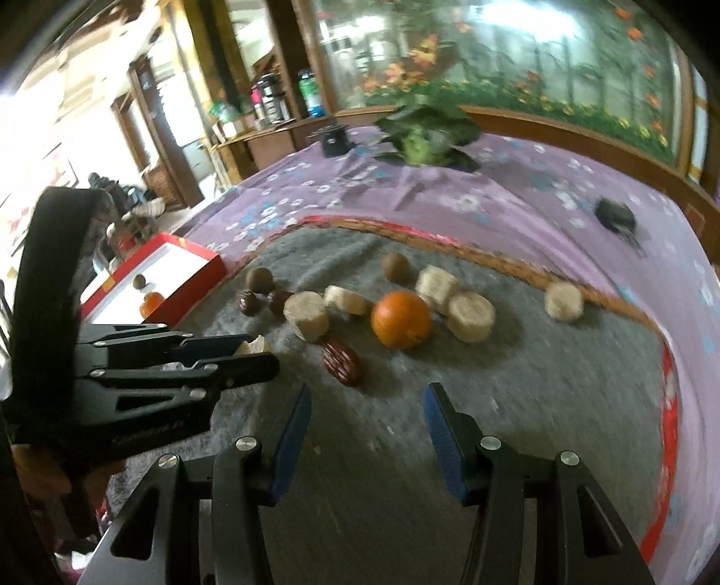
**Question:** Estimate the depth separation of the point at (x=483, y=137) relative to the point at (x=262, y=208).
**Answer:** ~75mm

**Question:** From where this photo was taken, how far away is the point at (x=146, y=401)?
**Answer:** ~84mm

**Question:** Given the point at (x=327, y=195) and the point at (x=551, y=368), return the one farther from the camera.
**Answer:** the point at (x=327, y=195)

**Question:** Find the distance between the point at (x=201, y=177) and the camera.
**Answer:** ~3382mm

